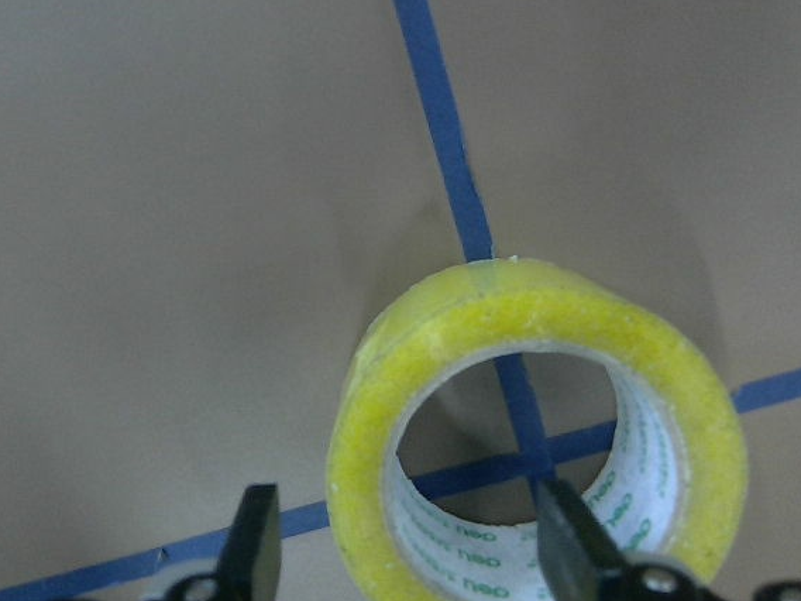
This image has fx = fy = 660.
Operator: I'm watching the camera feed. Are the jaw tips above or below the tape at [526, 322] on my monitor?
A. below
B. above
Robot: A. below
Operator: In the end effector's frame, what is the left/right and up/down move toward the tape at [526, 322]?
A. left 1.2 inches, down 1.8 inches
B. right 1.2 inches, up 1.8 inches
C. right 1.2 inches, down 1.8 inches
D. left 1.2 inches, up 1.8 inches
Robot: B. right 1.2 inches, up 1.8 inches
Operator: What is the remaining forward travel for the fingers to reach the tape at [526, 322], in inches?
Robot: 0.6 inches
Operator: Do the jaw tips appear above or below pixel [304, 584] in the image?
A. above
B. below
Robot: A. above
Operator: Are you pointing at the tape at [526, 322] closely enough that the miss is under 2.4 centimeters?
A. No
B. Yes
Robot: A. No
